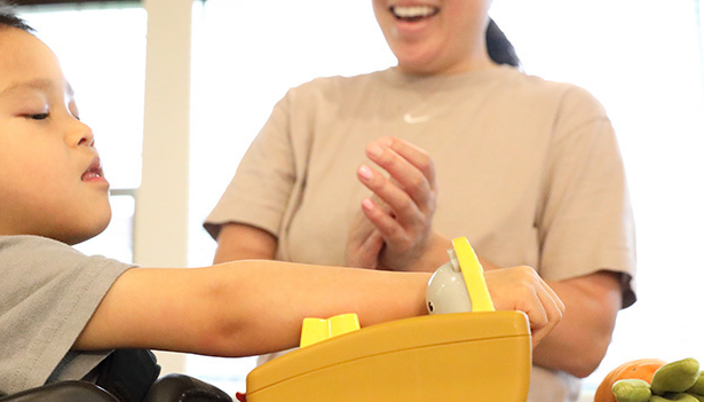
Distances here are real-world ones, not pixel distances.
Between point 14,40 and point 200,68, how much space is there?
3.02 m

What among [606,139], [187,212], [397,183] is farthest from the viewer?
[187,212]

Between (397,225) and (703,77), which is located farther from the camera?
(703,77)

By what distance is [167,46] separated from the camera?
153 inches

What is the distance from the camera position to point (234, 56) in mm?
3978

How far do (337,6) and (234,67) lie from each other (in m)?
0.50

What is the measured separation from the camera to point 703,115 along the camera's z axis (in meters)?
3.88

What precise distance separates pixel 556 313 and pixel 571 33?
10.9 feet

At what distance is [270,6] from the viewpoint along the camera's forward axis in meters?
3.98

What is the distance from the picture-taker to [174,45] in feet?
12.7

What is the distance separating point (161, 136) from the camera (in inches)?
150

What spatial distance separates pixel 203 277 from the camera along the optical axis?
2.62 feet

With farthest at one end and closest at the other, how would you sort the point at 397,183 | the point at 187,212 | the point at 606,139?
the point at 187,212 > the point at 606,139 > the point at 397,183

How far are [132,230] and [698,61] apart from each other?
2.38 metres

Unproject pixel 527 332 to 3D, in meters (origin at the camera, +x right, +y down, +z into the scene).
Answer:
(0.11, 0.08, 0.61)

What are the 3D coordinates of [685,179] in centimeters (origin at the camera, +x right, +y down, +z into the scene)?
(128, -9, 381)

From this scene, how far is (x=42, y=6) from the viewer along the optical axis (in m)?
4.03

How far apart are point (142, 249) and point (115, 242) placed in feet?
0.64

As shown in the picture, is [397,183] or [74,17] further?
[74,17]

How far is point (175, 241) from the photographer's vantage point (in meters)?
3.72

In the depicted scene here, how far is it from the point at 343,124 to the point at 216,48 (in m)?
2.65

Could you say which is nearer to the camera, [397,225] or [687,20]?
[397,225]

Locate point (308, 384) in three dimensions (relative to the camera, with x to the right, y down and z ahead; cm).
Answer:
(-3, 12, 62)
